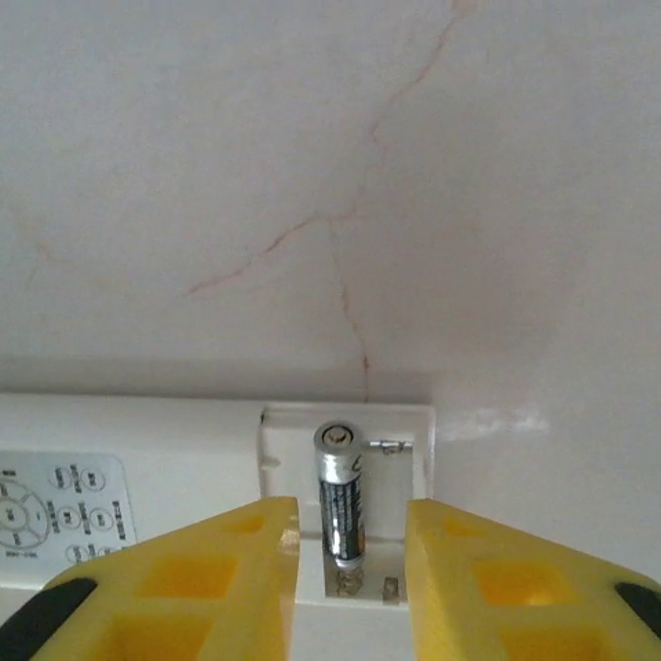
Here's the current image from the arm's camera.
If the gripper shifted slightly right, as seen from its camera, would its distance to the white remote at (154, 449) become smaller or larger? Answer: larger
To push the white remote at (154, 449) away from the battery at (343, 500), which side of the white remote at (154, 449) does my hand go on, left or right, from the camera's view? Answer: right
